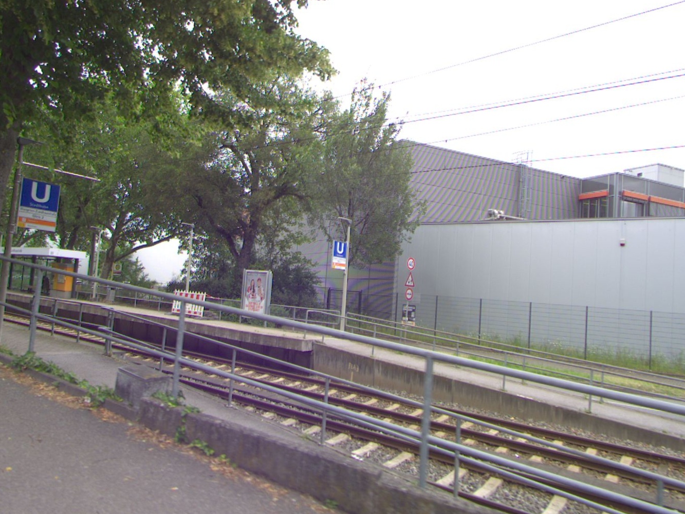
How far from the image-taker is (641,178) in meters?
39.9

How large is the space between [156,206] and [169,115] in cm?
2299

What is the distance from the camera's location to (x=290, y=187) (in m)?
31.3

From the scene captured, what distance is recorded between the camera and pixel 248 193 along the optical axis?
30992 millimetres

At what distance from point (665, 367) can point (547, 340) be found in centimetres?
635

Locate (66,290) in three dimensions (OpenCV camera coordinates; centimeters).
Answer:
(-1621, 190, 2908)

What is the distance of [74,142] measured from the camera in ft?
27.9

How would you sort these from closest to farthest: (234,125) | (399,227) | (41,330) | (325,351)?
(234,125), (325,351), (41,330), (399,227)

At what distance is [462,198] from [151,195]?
2162 centimetres

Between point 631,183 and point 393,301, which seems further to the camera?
point 631,183

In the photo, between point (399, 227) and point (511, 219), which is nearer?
point (399, 227)

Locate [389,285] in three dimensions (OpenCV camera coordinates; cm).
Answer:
(311, 182, 3409)

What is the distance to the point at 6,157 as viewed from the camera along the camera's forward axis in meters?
6.43

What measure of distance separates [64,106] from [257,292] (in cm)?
1378

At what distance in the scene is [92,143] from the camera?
3589cm

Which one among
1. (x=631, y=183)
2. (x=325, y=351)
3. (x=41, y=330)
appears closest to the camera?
(x=325, y=351)

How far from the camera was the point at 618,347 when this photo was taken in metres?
25.9

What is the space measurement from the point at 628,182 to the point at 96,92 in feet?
135

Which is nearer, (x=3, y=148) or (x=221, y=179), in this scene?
(x=3, y=148)

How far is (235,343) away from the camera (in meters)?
18.6

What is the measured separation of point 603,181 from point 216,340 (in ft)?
109

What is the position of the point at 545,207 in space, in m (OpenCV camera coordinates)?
(15.59, -3.65, 39.72)

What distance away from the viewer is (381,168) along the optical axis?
26.8 m
